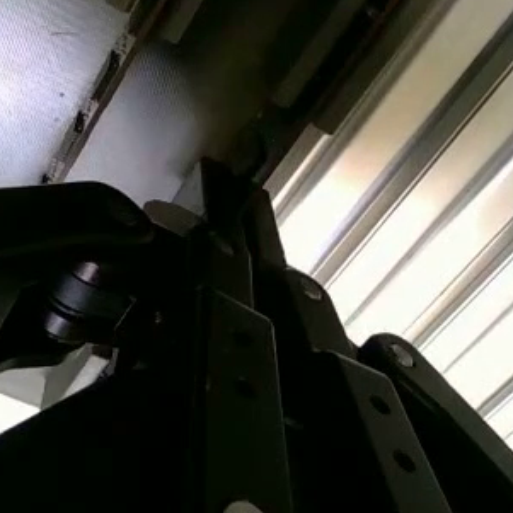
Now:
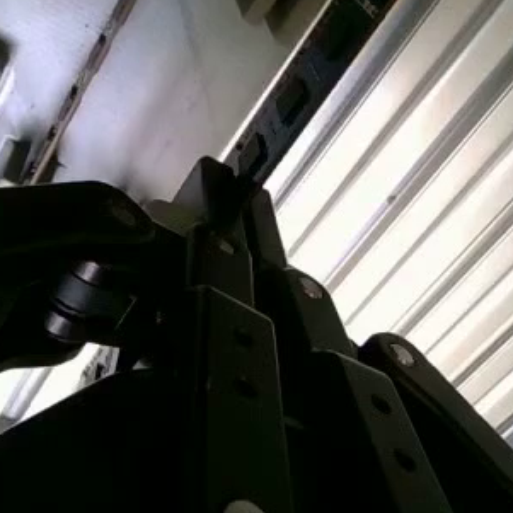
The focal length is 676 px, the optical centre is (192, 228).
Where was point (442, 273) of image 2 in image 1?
[500, 377]
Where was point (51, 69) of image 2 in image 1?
[17, 149]
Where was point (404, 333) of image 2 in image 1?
hidden
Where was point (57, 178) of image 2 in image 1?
hidden
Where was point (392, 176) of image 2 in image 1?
[447, 269]
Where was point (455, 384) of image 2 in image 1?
hidden
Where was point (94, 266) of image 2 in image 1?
on the gripper
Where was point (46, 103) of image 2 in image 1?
hidden
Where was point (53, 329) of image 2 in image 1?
on the gripper
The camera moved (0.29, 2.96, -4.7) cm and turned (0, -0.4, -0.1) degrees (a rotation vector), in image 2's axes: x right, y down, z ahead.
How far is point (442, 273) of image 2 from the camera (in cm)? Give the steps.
In image 1: (500, 377)
Lens distortion: small
Corrected for the turn = (500, 377) rotated by (0, 0.4, 0.1) degrees = (505, 378)
Disparity in y = 378 - 273 = 105 px
Pixels from centre = 378 - 228 = 150 px
Depth = (focal length × move down - pixels from centre × move ahead) / disparity = (676 × 2.96 - 150 × (-4.7)) / 105 = (2000.96 - (-705)) / 105 = 2705.96 / 105 = 25.8 cm
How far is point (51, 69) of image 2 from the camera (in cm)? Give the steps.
In image 1: (17, 149)
Lens distortion: small
Corrected for the turn = (17, 149) rotated by (0, 0.4, 0.1) degrees = (22, 149)
Disparity in y = 149 - 69 = 80 px
Pixels from centre = 149 - 228 = -79 px
Depth = (focal length × move down - pixels from centre × move ahead) / disparity = (676 × 2.96 - (-79) × (-4.7)) / 80 = (2000.96 - 371.3) / 80 = 1629.66 / 80 = 20.4 cm
